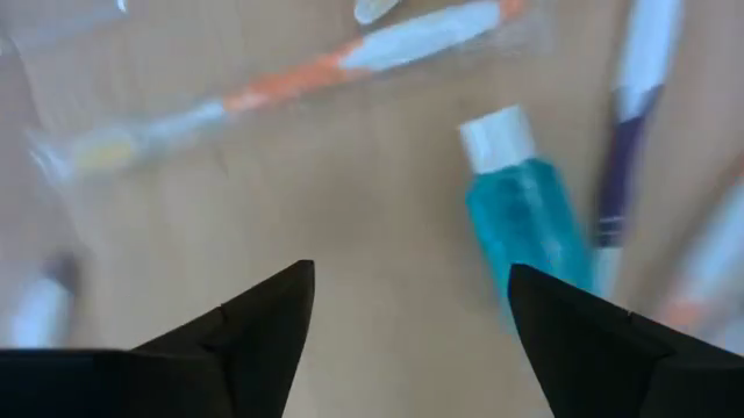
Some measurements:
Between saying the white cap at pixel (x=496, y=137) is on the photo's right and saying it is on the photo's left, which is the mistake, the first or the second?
the second
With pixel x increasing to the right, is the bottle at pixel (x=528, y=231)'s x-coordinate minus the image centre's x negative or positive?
positive
